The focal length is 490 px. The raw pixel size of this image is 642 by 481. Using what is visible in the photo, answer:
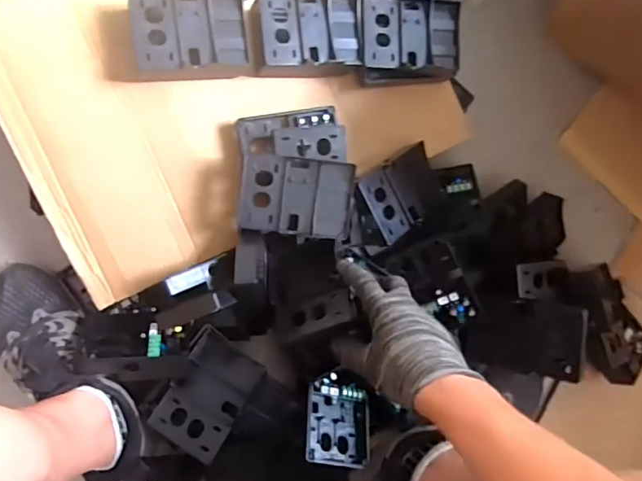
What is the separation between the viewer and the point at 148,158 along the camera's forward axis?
1.788 ft

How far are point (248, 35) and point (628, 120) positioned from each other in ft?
2.018

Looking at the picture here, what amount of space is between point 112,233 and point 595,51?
727 millimetres

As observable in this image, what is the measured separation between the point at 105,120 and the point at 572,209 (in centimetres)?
64.6

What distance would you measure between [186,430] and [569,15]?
75.6 cm

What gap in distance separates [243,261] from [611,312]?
0.489 metres

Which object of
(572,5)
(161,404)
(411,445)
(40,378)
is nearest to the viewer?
(40,378)

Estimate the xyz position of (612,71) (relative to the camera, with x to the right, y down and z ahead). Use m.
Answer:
(0.424, -0.251, 0.777)

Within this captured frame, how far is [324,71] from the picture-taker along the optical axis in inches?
23.00

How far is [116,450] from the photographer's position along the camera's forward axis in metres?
0.517

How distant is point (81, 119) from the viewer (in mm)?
511

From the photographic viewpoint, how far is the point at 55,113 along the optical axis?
500mm

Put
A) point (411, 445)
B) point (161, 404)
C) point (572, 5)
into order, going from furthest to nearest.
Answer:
point (572, 5)
point (411, 445)
point (161, 404)

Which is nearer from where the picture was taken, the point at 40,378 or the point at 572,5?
the point at 40,378

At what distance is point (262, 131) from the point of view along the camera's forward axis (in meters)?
0.585

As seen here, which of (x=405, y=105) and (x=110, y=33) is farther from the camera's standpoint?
(x=405, y=105)

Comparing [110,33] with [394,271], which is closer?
[110,33]

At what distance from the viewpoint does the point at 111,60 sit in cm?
51.8

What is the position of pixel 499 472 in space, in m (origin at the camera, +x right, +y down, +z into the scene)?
(0.119, 0.158, 0.357)

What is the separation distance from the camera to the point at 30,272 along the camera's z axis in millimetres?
560

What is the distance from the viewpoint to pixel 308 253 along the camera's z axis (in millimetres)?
614

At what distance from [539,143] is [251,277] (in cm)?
52.7

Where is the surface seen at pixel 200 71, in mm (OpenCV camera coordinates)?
(-131, -183, 516)
